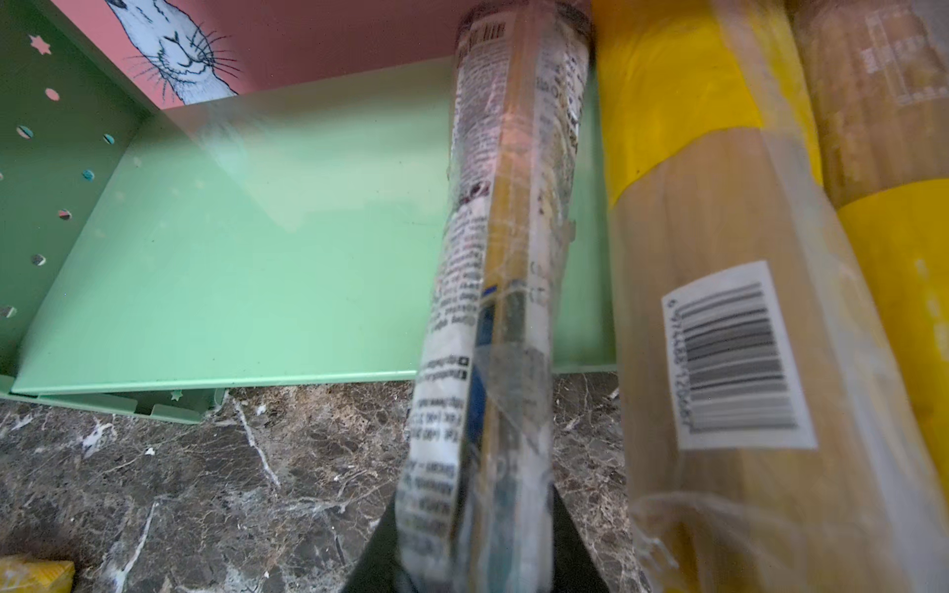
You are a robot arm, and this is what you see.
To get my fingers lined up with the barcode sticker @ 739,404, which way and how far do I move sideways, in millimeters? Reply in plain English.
Seen from the wrist camera, the barcode sticker @ 739,404 is offset from the fingertips by 59 mm right.

